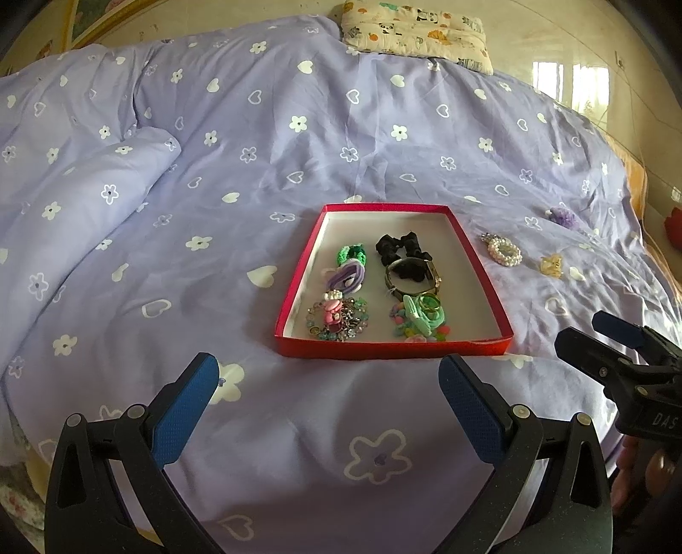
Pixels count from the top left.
> From the viewpoint of this shot, is the point at (214, 274) under 48 centimeters away?
Yes
> Could you figure out which of the point at (169, 118) and the point at (368, 251) is farther away? Answer in a sentence.
The point at (169, 118) lies farther out.
> Depth-wise, which is further back, the point at (521, 264) or the point at (460, 139)? Tell me briefly.
Farther: the point at (460, 139)
